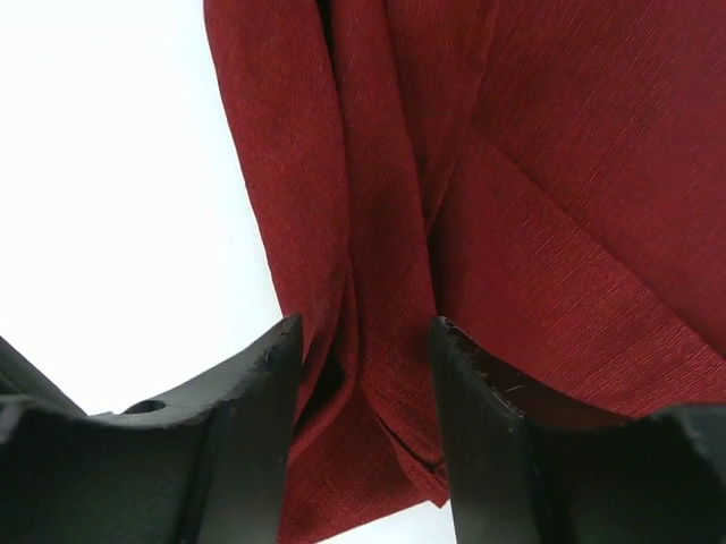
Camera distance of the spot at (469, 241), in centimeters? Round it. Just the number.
18
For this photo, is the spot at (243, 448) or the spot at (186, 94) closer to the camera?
spot at (243, 448)
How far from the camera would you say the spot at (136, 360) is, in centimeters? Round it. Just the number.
21
